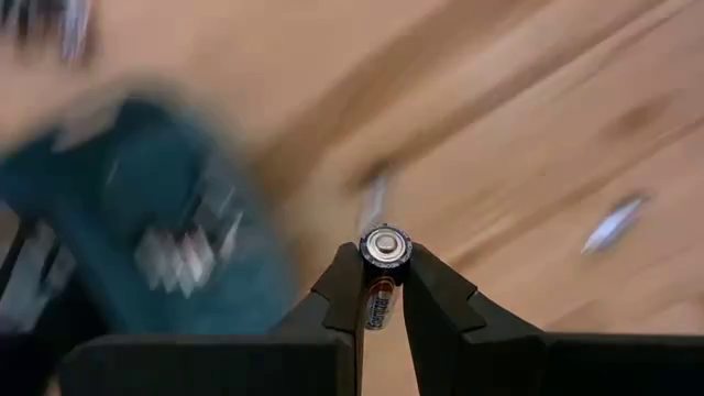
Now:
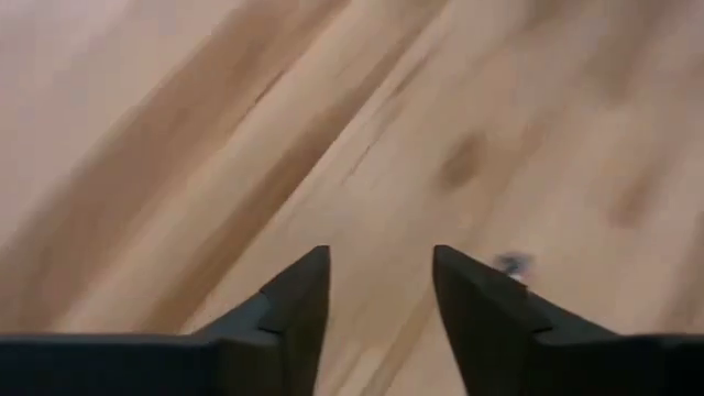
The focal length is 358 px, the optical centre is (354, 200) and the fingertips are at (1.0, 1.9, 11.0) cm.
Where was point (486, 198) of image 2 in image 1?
[638, 152]
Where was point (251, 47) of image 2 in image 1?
out of view
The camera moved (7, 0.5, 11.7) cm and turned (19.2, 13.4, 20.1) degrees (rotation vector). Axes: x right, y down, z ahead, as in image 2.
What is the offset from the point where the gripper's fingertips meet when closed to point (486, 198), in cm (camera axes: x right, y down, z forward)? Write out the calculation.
In image 1: (638, 152)
Lens distortion: small, but the shift is too small to rely on once the turn is undone
Depth by eye ≈ 20.7 cm
Right of the camera = (x - centre x) * depth / focal length = (486 - 354) * 20.7 / 358 = 7.6 cm
Down from the camera = (y - centre y) * depth / focal length = (198 - 200) * 20.7 / 358 = -0.1 cm
Offset = (right, down, depth) - fingertips = (7.6, -0.1, 20.7) - (1.0, 1.9, 11.0) = (6.6, -2.0, 9.7) cm
Between the fingers? no
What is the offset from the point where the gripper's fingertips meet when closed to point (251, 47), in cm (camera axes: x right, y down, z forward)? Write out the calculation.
In image 1: out of view, so can't triangulate
Depth by eye ≈ 19.6 cm
Right of the camera = (x - centre x) * depth / focal length = (251 - 354) * 19.6 / 358 = -5.6 cm
Down from the camera = (y - centre y) * depth / focal length = (47 - 200) * 19.6 / 358 = -8.4 cm
Offset = (right, down, depth) - fingertips = (-5.6, -8.4, 19.6) - (1.0, 1.9, 11.0) = (-6.6, -10.3, 8.6) cm
Between the fingers? no
